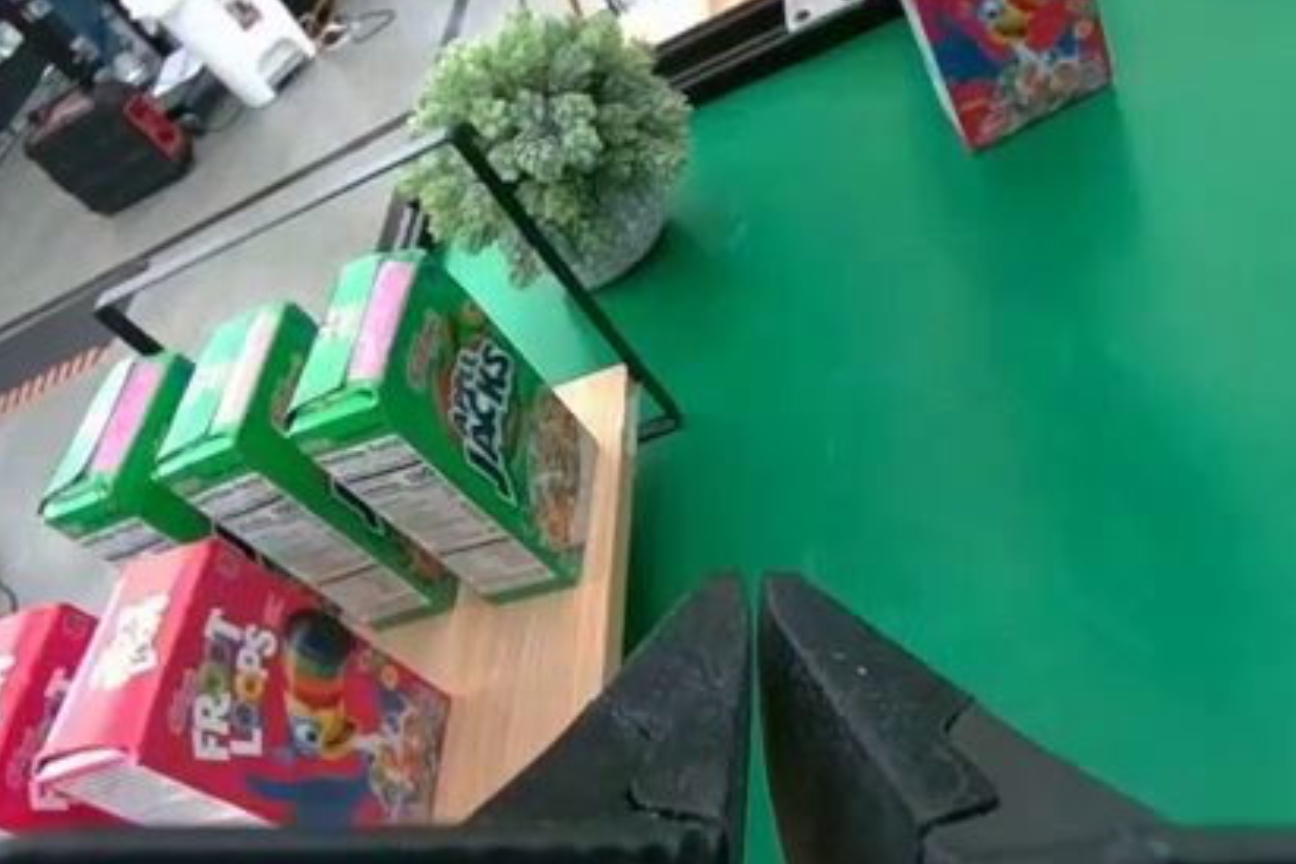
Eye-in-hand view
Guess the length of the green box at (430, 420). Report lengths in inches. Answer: 5 inches
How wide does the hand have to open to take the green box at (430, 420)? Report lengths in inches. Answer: 3 inches
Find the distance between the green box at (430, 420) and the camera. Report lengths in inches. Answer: 13 inches
